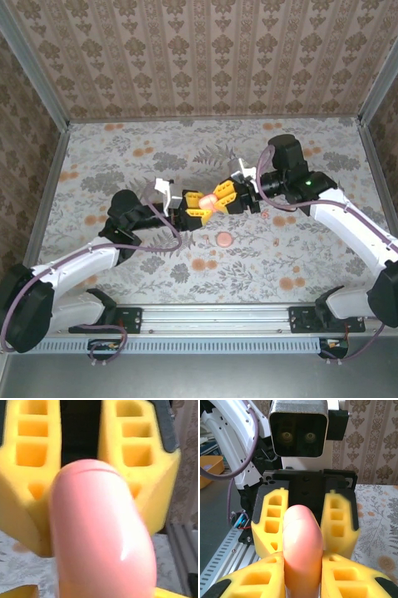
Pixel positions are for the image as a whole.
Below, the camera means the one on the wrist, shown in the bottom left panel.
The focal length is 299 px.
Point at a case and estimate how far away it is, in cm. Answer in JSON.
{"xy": [104, 550], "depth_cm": 5.6}
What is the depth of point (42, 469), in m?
0.095
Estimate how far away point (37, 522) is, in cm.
8.6
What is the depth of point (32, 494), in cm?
9.2
